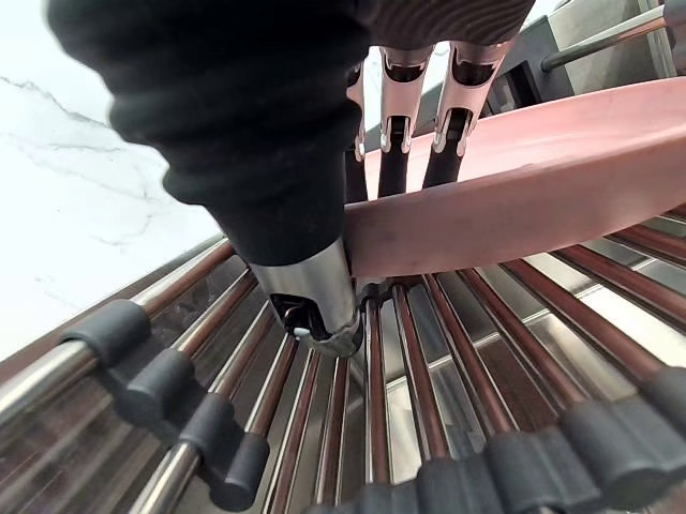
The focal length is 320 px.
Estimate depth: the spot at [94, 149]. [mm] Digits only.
403
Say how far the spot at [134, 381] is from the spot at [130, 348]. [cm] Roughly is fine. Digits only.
1
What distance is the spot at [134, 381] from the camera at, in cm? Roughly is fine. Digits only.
6
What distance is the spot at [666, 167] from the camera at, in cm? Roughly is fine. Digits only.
7
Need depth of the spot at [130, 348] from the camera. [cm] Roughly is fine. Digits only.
7
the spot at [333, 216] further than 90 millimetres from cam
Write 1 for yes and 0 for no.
0
